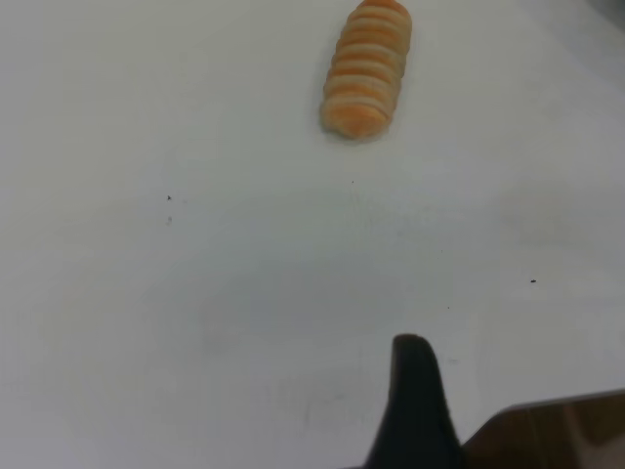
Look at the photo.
how far away is point (x=479, y=405) from the camera in this shot
(in metres) A rough figure will do. 0.42 m
Please report the distance between the lens and point (x=479, y=45). (in metres) A rough figure will do. 0.57 m
camera to point (x=68, y=259) distance pls
(in metres) A rough figure will do. 0.48 m
Quick one: point (x=407, y=384) nearer the lens than point (x=555, y=408)? Yep
Let me know the depth of point (x=80, y=419). (in metres) A rough figure will do. 0.42 m
Depth reading at point (x=380, y=149) (metres)? A rough figure will do. 0.52 m
What is the direct line distance between point (x=80, y=419) and point (x=555, y=408) (metres)? A rough figure will do. 0.33 m
